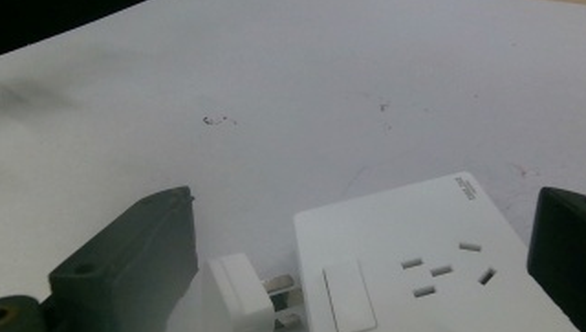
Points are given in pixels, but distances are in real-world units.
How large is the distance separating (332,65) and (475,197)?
0.663 feet

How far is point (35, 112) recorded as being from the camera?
1.212 feet

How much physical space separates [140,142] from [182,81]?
0.292 ft

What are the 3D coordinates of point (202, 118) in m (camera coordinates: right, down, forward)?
(-0.067, -0.036, 0.308)

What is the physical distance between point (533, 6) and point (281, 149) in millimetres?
282

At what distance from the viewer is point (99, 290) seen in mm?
65

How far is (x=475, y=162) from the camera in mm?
215

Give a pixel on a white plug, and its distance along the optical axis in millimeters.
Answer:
[238, 310], 135 millimeters

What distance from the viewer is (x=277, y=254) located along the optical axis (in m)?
0.19

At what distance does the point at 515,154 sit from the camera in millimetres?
213

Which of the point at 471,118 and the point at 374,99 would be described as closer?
the point at 471,118

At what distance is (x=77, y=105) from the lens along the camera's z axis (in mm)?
367

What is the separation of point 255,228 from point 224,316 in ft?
0.24

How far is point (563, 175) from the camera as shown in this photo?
19.4 cm

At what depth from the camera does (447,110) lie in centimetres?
25.6

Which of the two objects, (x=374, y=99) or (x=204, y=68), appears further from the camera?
(x=204, y=68)

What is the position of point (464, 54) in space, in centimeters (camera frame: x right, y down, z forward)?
(13.6, -8.9, 30.9)

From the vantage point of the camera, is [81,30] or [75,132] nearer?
[75,132]
